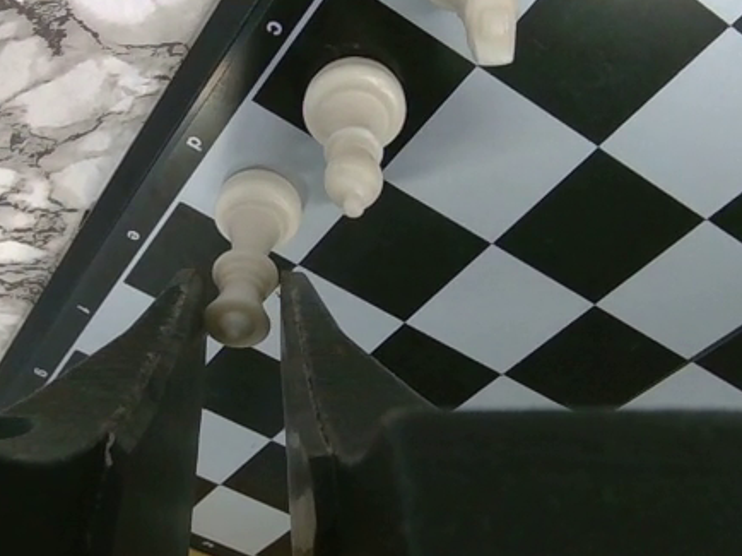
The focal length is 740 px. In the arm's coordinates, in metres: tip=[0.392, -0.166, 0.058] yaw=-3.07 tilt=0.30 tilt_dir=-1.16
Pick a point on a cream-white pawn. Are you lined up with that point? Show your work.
Cream-white pawn: pixel (259, 201)
Spot straight below the gripper: (256, 217)
Error right in the image ~ 0.002 m
Error up in the image ~ 0.009 m
Image right, in the arm's axes = (cos(yaw), sin(yaw)) = (cos(-3.07), sin(-3.07)) = (-0.997, -0.072)
Image up, in the arm's axes = (-sin(yaw), cos(yaw)) = (0.072, -0.997)
Move = error right * image right + error up * image up = 0.002 * (-0.997, -0.072) + 0.009 * (0.072, -0.997) = (-0.001, -0.009) m
New position = tip + move = (0.392, -0.166) + (-0.001, -0.009) = (0.391, -0.175) m
Distance to move = sqrt((-0.001)**2 + (-0.009)**2) = 0.009 m
Lined up (within 0.02 m)? 0.009 < 0.02, so yes
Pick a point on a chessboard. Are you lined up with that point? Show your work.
Chessboard: pixel (677, 226)
Spot straight below the gripper: (256, 217)
Error right in the image ~ 0.092 m
Error up in the image ~ 0.004 m
Image right, in the arm's axes = (cos(yaw), sin(yaw)) = (cos(-3.07), sin(-3.07)) = (-0.997, -0.072)
Image up, in the arm's axes = (-sin(yaw), cos(yaw)) = (0.072, -0.997)
Move = error right * image right + error up * image up = 0.092 * (-0.997, -0.072) + 0.004 * (0.072, -0.997) = (-0.091, -0.011) m
New position = tip + move = (0.392, -0.166) + (-0.091, -0.011) = (0.301, -0.177) m
Distance to move = sqrt((-0.091)**2 + (-0.011)**2) = 0.092 m
Lined up (within 0.02 m)? 0.092 >= 0.02, so no
